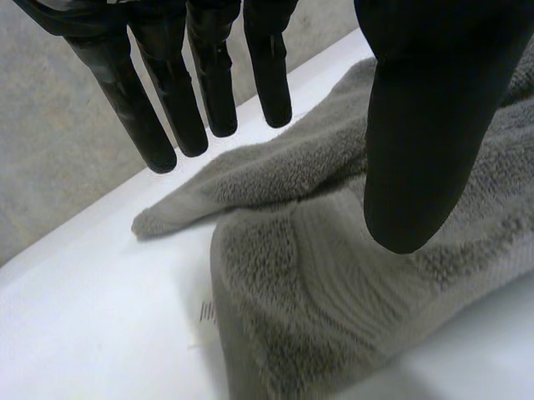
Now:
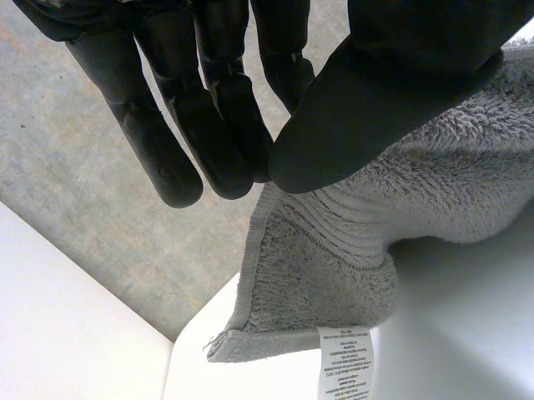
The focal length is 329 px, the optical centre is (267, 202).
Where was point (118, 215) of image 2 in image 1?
out of view
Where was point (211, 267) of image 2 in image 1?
[53, 199]
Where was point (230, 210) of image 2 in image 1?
[86, 139]
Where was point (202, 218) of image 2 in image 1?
[48, 141]
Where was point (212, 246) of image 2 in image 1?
[57, 175]
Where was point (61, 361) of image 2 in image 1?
out of view
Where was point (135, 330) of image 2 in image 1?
out of view
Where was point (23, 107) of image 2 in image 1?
out of view
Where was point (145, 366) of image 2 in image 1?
out of view
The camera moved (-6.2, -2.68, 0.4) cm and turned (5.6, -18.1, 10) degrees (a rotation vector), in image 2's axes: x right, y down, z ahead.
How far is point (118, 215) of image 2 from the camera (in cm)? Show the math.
Match in image 1: out of view, so can't triangulate
Depth ≈ 61.8 cm
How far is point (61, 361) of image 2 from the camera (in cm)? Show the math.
Match in image 1: out of view, so can't triangulate
Depth ≈ 42.8 cm
